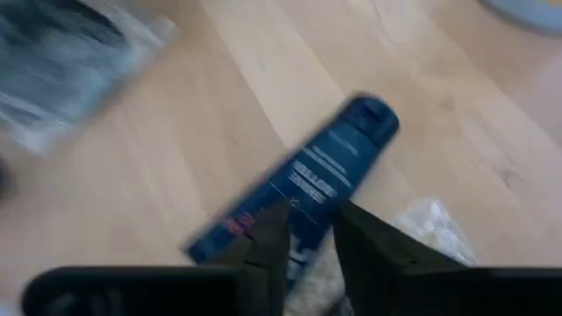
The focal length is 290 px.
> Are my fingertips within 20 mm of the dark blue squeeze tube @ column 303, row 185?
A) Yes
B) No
A
